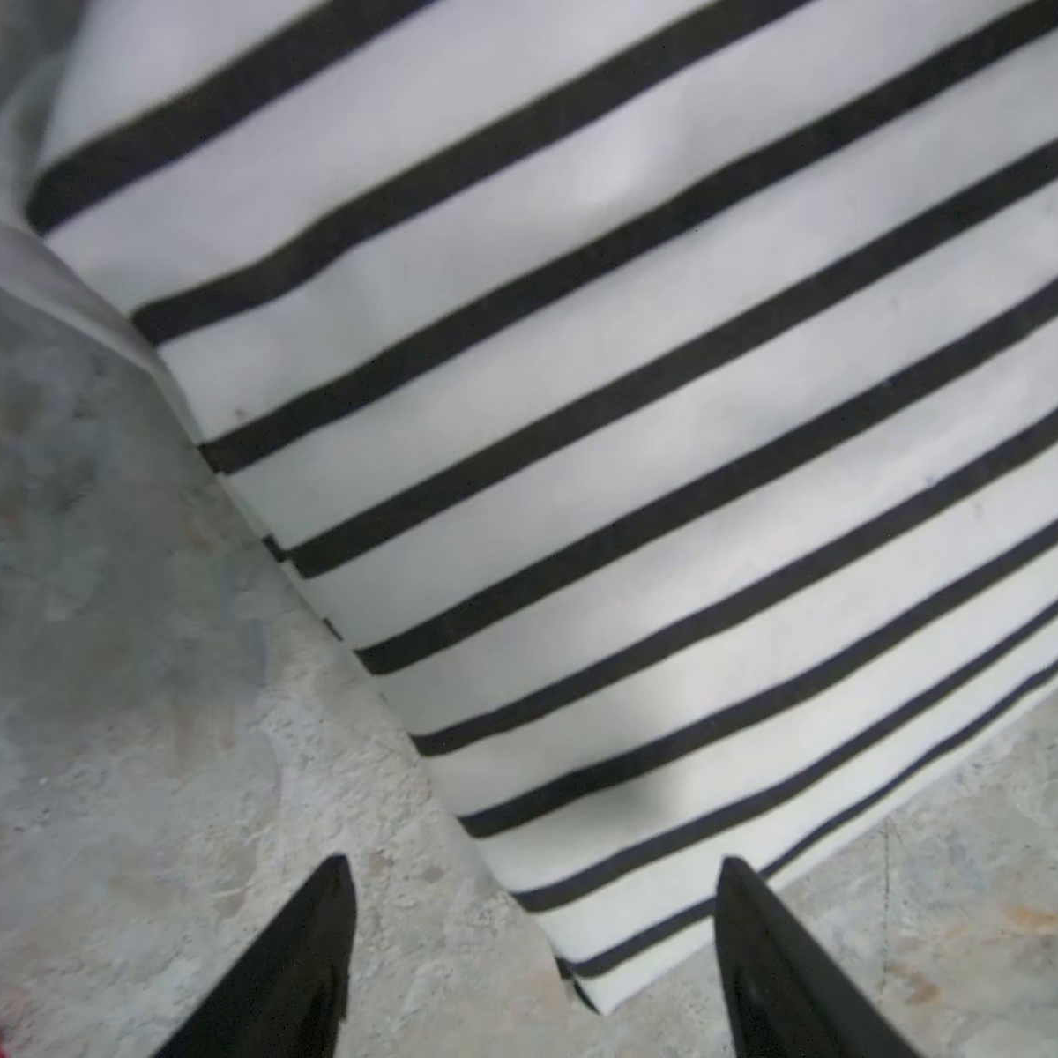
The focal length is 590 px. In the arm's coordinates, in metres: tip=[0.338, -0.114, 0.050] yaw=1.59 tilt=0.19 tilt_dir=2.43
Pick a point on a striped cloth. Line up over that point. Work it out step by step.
Striped cloth: at (724, 365)
Where the gripper would land: (503, 719)
Error right in the picture ≈ 0.031 m
Error up in the picture ≈ 0.073 m
Picture right, in the arm's axes = (cos(yaw), sin(yaw)) = (cos(1.59), sin(1.59)) = (-0.019, 1.000)
Picture up, in the arm's axes = (-sin(yaw), cos(yaw)) = (-1.000, -0.019)
Move = error right × picture right + error up × picture up = 0.031 × (-0.019, 1.000) + 0.073 × (-1.000, -0.019) = (-0.074, 0.030) m
Target = tip + move = (0.338, -0.114) + (-0.074, 0.030) = (0.264, -0.084) m
Distance to move = √((-0.074)² + 0.030²) = 0.080 m
Lined up to begin with (within 0.02 m)? 0.080 ≥ 0.02, so no
